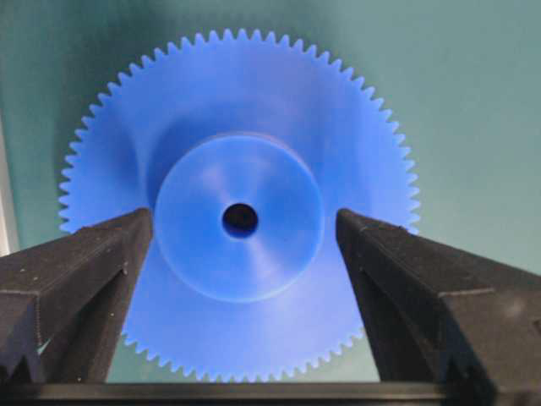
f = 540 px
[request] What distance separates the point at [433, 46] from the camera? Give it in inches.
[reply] 7.3
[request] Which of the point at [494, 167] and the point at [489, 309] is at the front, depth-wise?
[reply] point at [489, 309]
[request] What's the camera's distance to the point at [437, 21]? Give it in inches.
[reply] 7.2
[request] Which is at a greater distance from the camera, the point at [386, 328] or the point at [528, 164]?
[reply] point at [528, 164]
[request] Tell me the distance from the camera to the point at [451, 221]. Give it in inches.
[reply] 7.6
